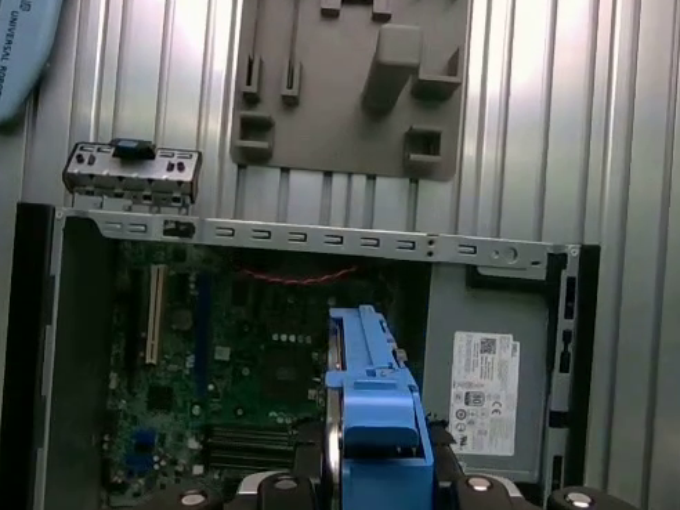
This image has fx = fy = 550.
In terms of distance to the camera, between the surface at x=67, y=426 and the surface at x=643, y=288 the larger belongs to the surface at x=643, y=288.
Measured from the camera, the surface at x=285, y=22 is 490 mm away.
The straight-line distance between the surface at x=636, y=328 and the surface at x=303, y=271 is 316 mm.
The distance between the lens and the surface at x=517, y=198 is 509 mm.
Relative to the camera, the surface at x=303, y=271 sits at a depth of 484 mm.
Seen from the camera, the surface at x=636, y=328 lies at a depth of 515 mm.
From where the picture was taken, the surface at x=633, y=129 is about 512 mm away.
